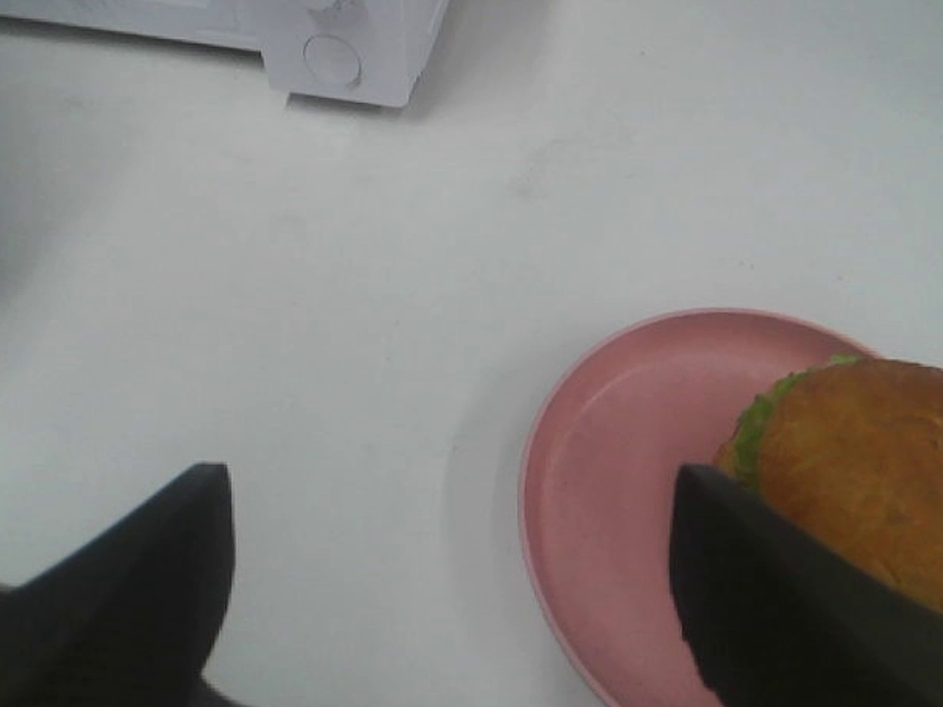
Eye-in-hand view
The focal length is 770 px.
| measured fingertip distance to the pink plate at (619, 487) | 247 mm |
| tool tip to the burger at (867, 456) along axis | 131 mm |
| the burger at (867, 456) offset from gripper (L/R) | 145 mm to the right |
